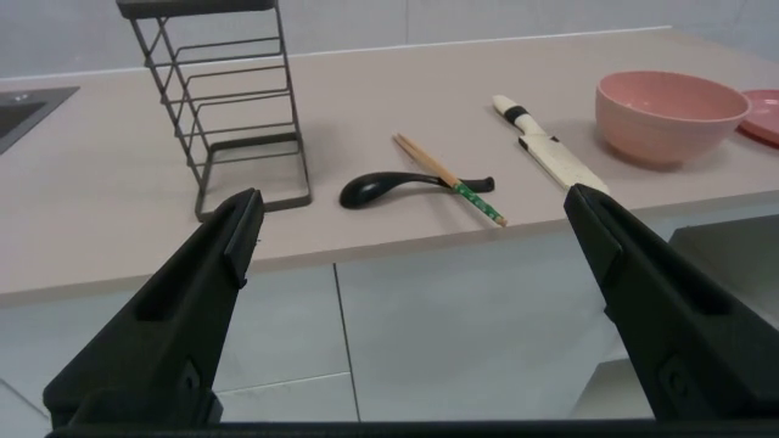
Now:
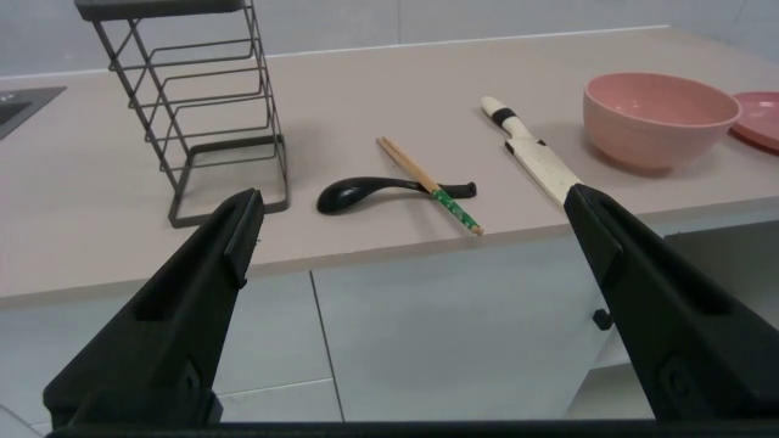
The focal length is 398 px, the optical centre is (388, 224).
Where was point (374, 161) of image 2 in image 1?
[392, 157]
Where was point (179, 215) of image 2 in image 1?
[203, 210]
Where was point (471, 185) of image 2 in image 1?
[489, 180]
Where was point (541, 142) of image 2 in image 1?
[553, 139]
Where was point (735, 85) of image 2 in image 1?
[742, 83]
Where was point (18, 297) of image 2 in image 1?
[52, 289]
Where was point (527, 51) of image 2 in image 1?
[534, 51]
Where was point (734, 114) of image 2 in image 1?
[744, 110]
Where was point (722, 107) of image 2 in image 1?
[731, 104]
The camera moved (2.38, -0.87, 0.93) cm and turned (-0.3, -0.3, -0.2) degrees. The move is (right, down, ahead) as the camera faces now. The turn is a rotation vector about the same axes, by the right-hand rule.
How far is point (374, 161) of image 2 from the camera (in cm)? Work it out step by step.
In image 1: (392, 157)
Lens distortion: small
Corrected for the turn = (392, 157) rotated by (0.3, 0.3, 0.2) degrees = (394, 155)
Shift in x = 394 − 374 = 20 px
Pixels from centre = 394 − 388 = 6 px
Depth = (focal length × move right − pixels from centre × move ahead) ÷ shift = (398 × 2.38 − 6 × 0.93) ÷ 20 = (947.24 − 5.58) ÷ 20 = 941.66 ÷ 20 = 47.1 cm
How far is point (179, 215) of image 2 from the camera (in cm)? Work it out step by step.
In image 1: (203, 210)
Lens distortion: small
Corrected for the turn = (203, 210) rotated by (0.3, 0.3, 0.2) degrees = (206, 207)
Shift in x = 206 − 179 = 27 px
Pixels from centre = 206 − 388 = -182 px
Depth = (focal length × move right − pixels from centre × move ahead) ÷ shift = (398 × 2.38 − (-182) × 0.93) ÷ 27 = (947.24 − (-169.26)) ÷ 27 = 1116.5 ÷ 27 = 41.4 cm
